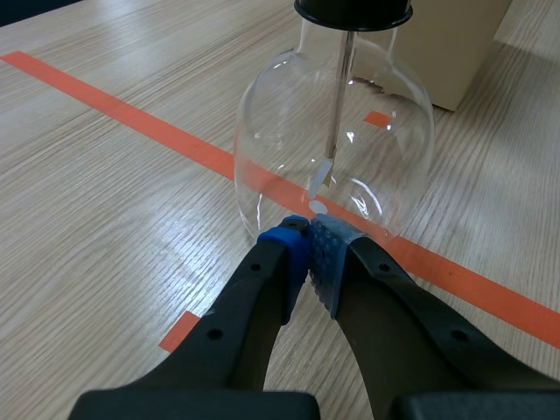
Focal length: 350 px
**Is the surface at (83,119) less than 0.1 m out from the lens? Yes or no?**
no

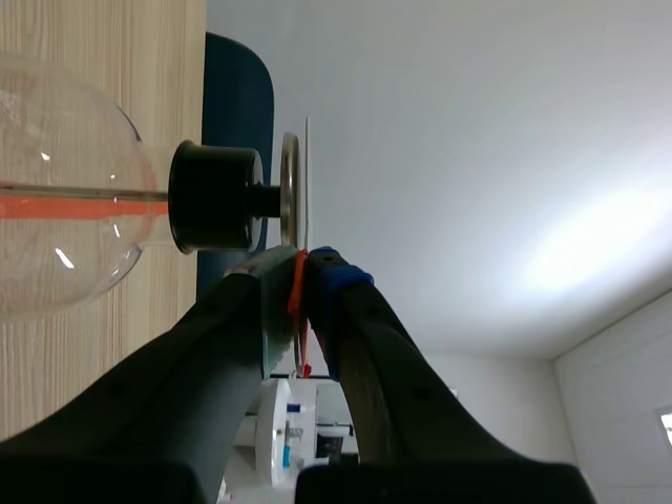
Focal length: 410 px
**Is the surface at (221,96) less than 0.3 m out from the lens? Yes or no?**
no

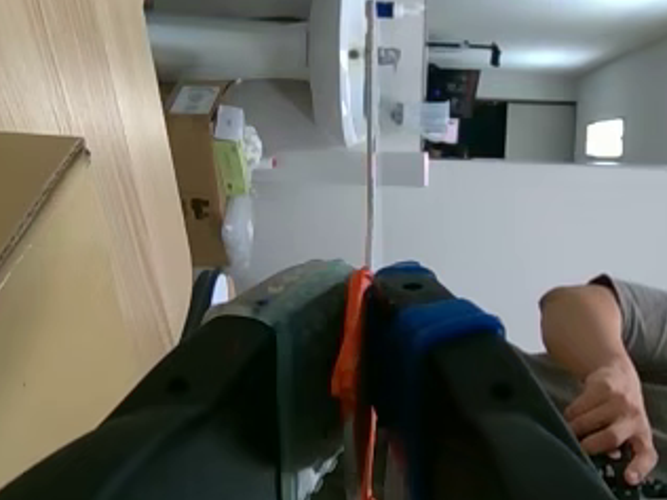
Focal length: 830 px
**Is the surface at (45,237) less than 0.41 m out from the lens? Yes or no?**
yes

